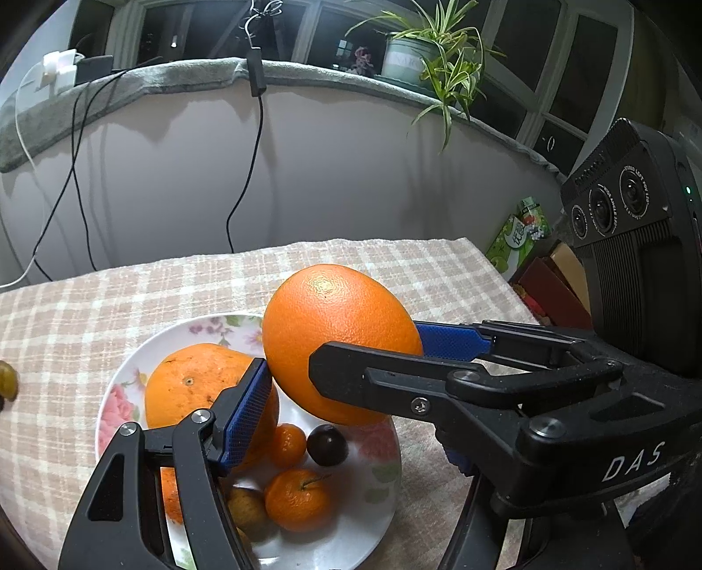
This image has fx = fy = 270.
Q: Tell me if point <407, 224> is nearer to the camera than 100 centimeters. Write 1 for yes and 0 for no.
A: 1
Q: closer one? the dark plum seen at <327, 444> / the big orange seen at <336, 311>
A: big orange
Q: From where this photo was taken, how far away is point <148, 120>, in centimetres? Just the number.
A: 22.7
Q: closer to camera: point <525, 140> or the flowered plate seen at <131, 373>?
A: flowered plate seen at <131, 373>
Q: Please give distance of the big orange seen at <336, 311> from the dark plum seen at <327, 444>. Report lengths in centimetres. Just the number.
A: 8.7
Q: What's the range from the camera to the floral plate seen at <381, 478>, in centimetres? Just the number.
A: 12.6
